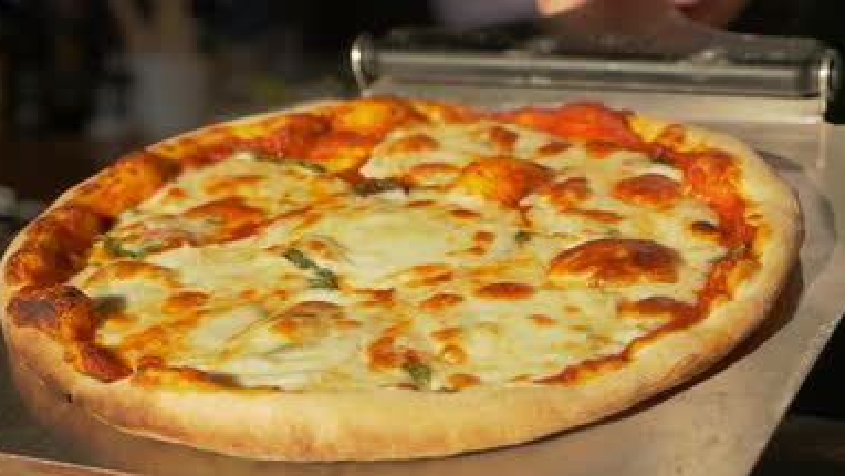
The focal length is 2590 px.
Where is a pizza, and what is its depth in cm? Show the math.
Pixel: (394, 277)
Endpoints: (3, 311), (799, 238)
Apparent size = √((799 − 3)² + (311 − 238)²) = 799 px
Real size ≈ 27.8 cm
Depth = focal length × real size ÷ apparent size = 2590 × 27.8 ÷ 799 = 90.1 cm
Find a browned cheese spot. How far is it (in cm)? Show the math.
Pixel: (616, 262)
Endpoints: (551, 262), (677, 262)
Apparent size = 677 − 551 = 126 px
Real size ≈ 4.3 cm
Depth = focal length × real size ÷ apparent size = 2590 × 4.3 ÷ 126 = 88.4 cm
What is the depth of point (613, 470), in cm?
78.6
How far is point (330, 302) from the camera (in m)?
0.893
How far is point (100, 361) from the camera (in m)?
0.848
